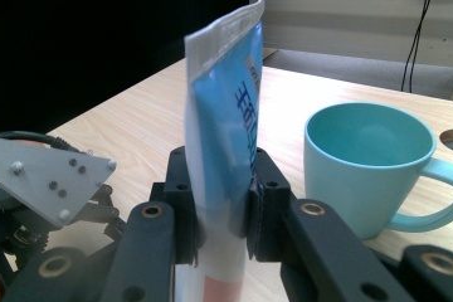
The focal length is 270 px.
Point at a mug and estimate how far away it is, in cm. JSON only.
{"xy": [370, 144], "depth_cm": 25.4}
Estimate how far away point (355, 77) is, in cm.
160.6
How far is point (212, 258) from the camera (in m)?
0.09
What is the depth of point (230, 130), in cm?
7.0
